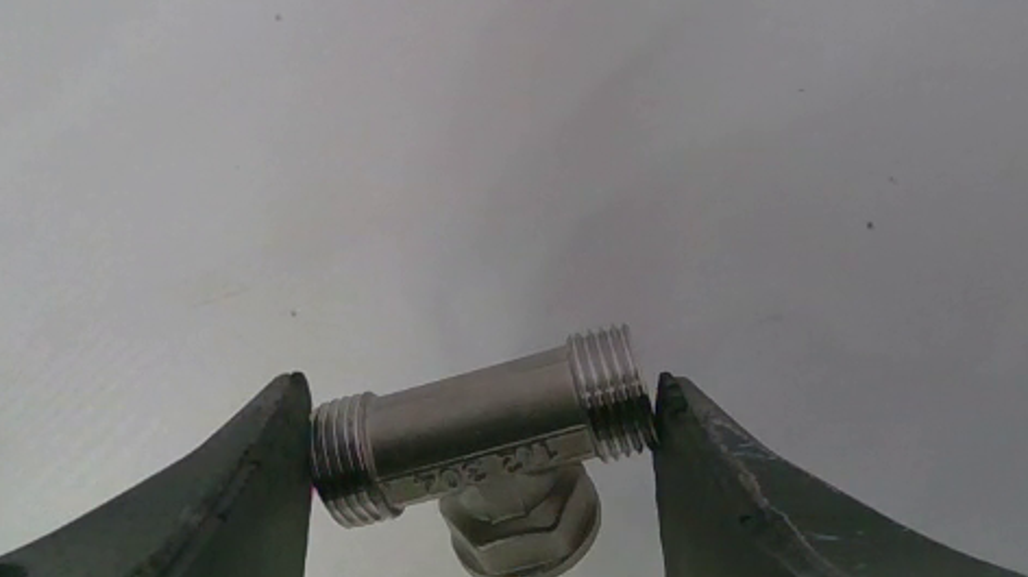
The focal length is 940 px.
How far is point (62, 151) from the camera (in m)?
0.22
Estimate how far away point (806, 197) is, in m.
0.17
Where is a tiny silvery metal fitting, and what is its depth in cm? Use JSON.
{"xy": [482, 438], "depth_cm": 13.4}
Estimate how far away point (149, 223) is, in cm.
20.9
